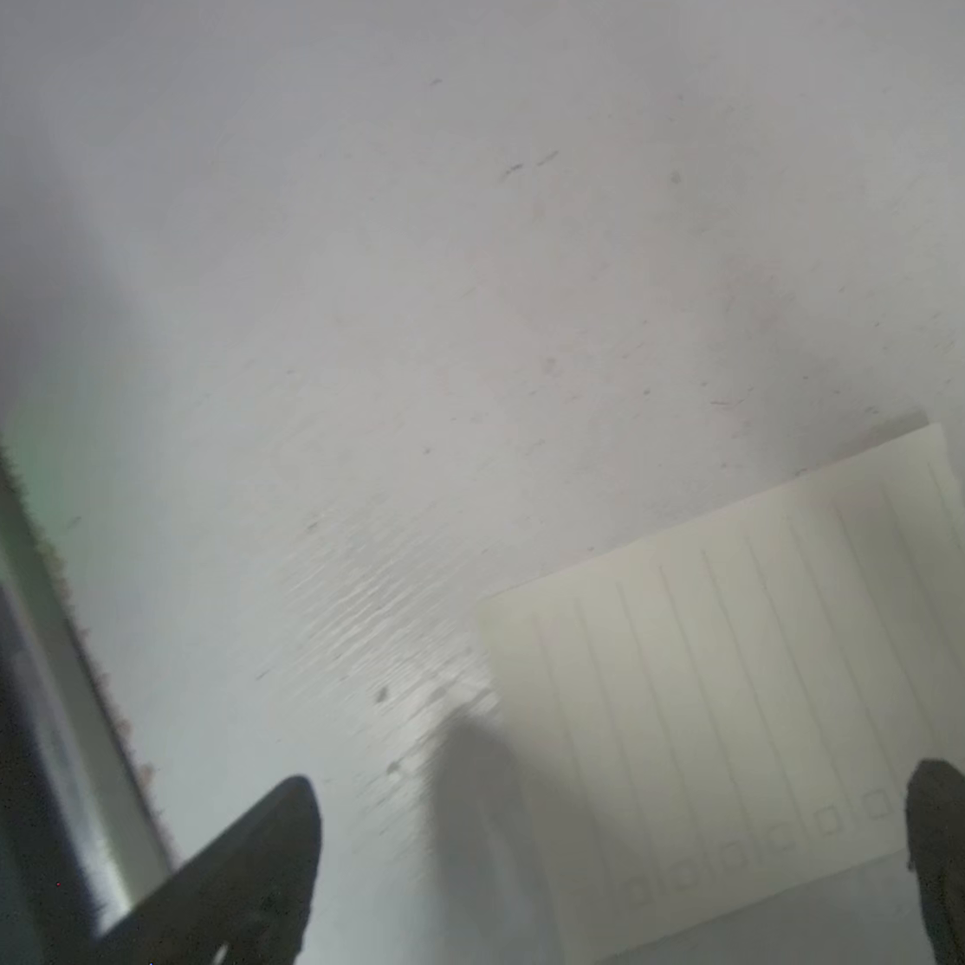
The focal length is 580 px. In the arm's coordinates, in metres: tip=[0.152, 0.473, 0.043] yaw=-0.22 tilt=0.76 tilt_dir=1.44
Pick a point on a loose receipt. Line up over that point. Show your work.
Loose receipt: at (763, 663)
Where the gripper would land: (606, 769)
Error right in the image ≈ 0.034 m
Error up in the image ≈ 0.021 m
Image right, in the arm's axes = (cos(yaw), sin(yaw)) = (cos(-0.22), sin(-0.22)) = (0.976, -0.218)
Image up, in the arm's axes = (-sin(yaw), cos(yaw)) = (0.218, 0.976)
Move = error right × image right + error up × image up = 0.034 × (0.976, -0.218) + 0.021 × (0.218, 0.976) = (0.038, 0.013) m
Target = tip + move = (0.152, 0.473) + (0.038, 0.013) = (0.190, 0.486) m
Distance to move = √(0.038² + 0.013²) = 0.040 m
Lined up to begin with (within 0.02 m)? 0.040 ≥ 0.02, so no
